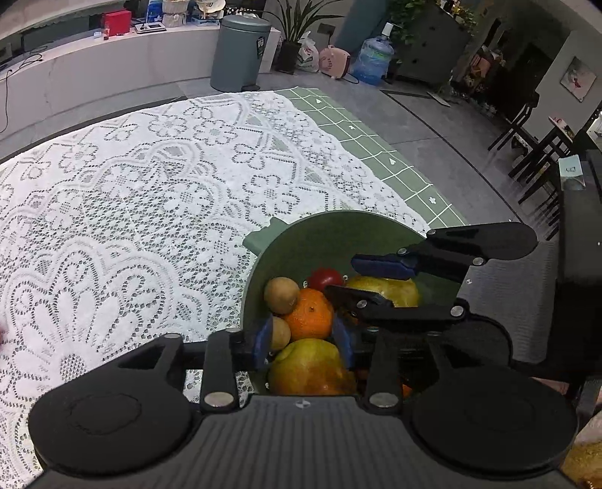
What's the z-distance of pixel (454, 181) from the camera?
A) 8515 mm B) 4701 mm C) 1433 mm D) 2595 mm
C
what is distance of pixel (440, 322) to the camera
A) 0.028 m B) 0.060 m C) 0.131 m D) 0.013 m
C
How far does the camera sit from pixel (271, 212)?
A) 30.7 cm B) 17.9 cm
A
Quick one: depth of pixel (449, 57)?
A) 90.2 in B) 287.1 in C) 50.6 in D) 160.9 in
A
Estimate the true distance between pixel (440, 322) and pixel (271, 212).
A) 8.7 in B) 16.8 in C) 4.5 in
A
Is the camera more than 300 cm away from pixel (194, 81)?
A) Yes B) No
B
